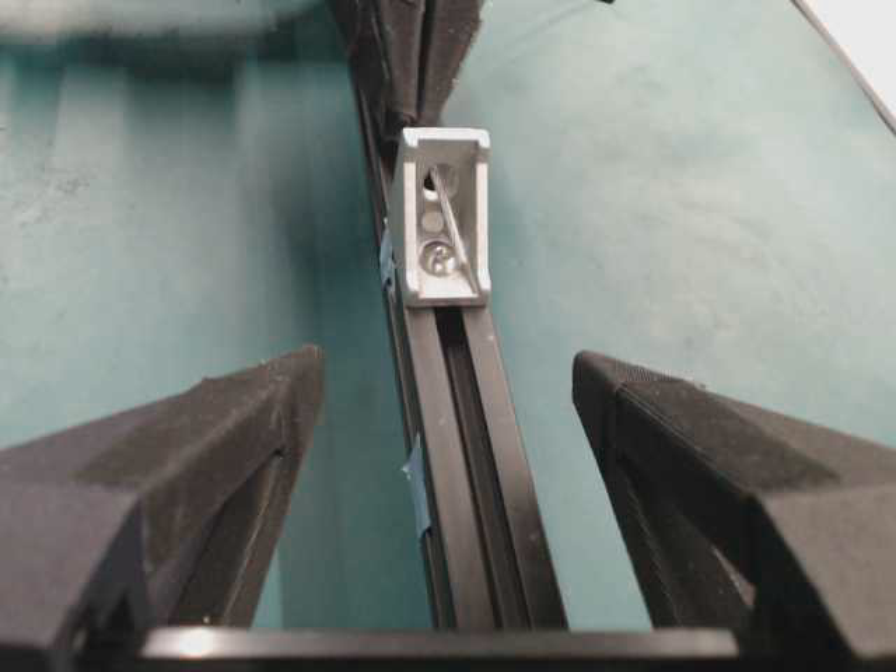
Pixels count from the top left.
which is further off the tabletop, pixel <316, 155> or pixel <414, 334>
It's pixel <414, 334>.
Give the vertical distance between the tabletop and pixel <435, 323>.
It's 3.3 cm up.
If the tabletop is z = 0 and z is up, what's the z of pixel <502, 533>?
It's 3.3 cm up.
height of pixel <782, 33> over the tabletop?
It's 0.0 cm up.
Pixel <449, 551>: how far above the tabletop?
Its height is 3.5 cm.
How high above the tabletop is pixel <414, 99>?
It's 5.5 cm up.
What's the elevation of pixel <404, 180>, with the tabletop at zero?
It's 5.4 cm up.
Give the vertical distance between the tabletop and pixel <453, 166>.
Its height is 5.4 cm.
